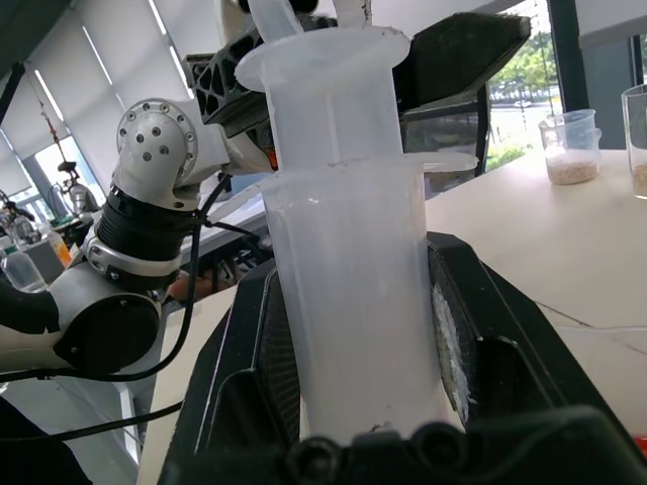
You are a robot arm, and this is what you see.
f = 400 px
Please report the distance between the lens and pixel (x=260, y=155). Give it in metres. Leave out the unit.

0.257

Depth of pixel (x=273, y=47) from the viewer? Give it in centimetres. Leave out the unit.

7.7

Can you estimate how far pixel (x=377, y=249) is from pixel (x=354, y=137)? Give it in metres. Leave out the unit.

0.023

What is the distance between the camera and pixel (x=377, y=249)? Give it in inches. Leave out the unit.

3.0

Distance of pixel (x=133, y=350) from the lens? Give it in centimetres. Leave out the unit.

29.1

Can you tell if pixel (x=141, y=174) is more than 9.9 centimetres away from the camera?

yes

